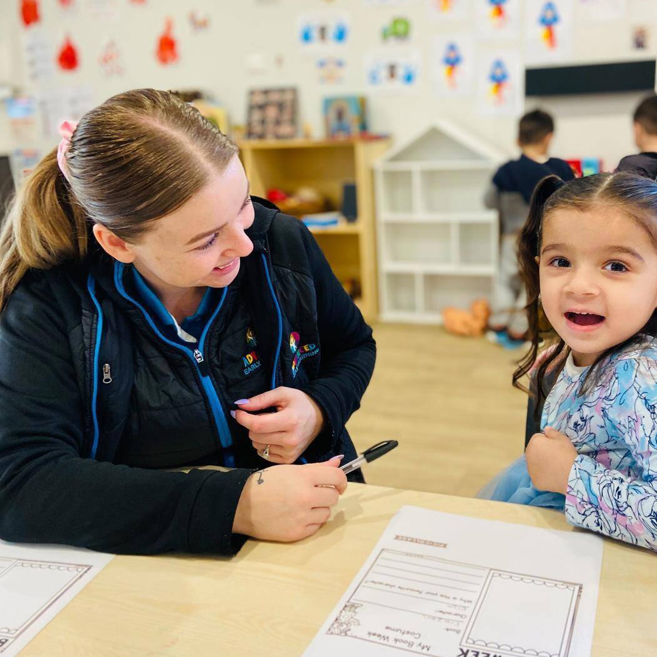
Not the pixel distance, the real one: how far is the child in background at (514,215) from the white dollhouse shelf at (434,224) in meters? 0.60 metres
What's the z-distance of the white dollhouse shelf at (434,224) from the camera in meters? 4.66 metres or so.
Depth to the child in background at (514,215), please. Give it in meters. The camera is 4.13 metres from the child in background at (514,215).
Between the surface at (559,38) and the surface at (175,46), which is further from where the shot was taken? The surface at (175,46), by depth.
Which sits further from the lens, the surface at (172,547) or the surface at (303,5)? Looks like the surface at (303,5).
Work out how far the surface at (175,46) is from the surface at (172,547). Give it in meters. ~3.72 metres
